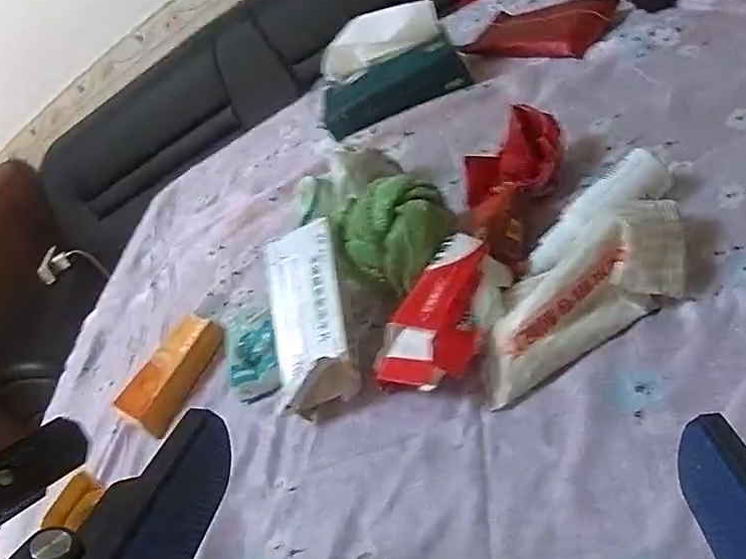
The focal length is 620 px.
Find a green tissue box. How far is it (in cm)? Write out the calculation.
Pixel: (426, 69)
Edge pixels: (323, 116), (461, 57)
Span in the image = √((461 − 323)² + (116 − 57)²) = 150 px
Real span ≈ 14.2 cm
Depth = focal length × real span / span in the image = 620 × 14.2 / 150 = 58.7 cm
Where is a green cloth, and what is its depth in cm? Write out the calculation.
Pixel: (393, 228)
Edge pixels: (356, 272), (426, 182)
Span in the image = √((426 − 356)² + (272 − 182)²) = 114 px
Real span ≈ 6.9 cm
Depth = focal length × real span / span in the image = 620 × 6.9 / 114 = 37.5 cm
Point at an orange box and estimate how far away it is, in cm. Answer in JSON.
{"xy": [164, 383], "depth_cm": 40.6}
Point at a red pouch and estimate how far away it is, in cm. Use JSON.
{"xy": [566, 29], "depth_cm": 53.2}
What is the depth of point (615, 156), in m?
0.39
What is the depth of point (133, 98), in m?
1.67
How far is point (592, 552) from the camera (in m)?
0.21
